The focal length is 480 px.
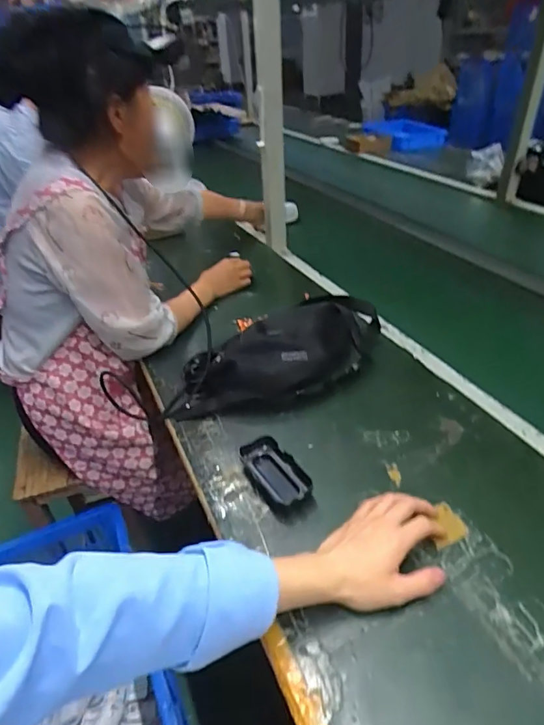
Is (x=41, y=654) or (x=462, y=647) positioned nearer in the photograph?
(x=41, y=654)

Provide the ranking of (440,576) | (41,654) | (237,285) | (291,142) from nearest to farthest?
(41,654) < (440,576) < (237,285) < (291,142)

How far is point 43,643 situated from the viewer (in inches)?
12.39

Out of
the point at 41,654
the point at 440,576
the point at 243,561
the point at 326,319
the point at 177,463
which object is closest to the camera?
the point at 41,654

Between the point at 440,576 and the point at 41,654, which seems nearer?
the point at 41,654

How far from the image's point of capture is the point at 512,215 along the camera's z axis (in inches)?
52.49

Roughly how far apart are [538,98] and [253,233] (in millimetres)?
978

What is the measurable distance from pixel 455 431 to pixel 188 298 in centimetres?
49.3

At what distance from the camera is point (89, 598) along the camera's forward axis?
336 mm

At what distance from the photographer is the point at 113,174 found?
2.656 ft

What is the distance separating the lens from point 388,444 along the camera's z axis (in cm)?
63.5

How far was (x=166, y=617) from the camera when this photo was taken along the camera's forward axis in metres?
0.375

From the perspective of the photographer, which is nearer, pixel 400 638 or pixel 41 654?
pixel 41 654

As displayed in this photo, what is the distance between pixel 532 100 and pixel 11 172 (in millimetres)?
1487

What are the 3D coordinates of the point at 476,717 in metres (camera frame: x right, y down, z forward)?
(0.170, 0.295, 0.397)

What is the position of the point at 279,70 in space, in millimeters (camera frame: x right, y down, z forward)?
(32, -1235, 2020)

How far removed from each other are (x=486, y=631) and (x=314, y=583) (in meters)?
0.163

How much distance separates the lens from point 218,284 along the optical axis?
3.252 feet

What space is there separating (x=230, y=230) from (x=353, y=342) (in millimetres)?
596

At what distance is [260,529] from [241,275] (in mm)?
573

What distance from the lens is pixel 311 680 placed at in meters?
0.424

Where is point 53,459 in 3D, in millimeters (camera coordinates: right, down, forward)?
(-408, 180, 892)

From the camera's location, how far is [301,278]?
3.357ft
